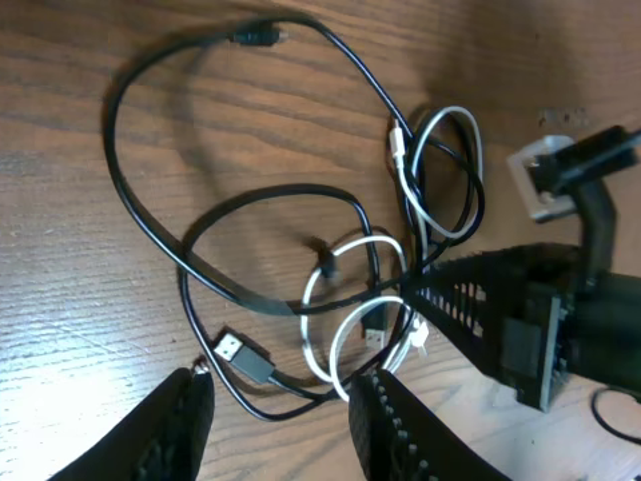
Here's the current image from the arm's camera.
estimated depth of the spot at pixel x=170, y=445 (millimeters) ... 73
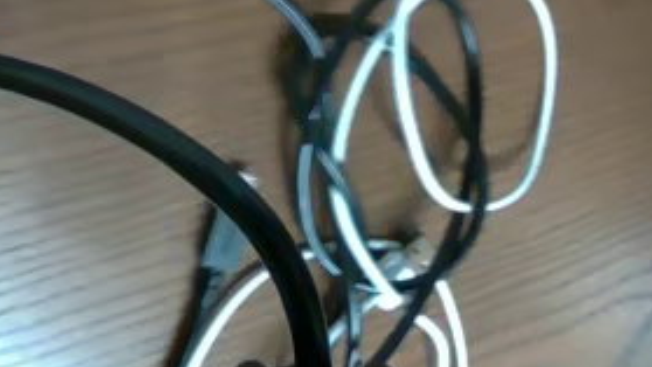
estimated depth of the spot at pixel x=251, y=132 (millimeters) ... 215
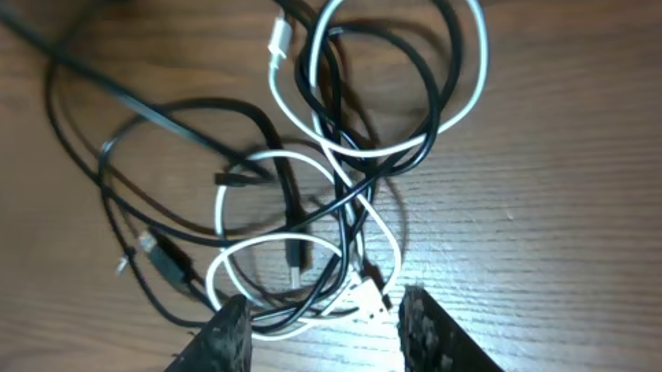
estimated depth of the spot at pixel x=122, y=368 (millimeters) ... 317
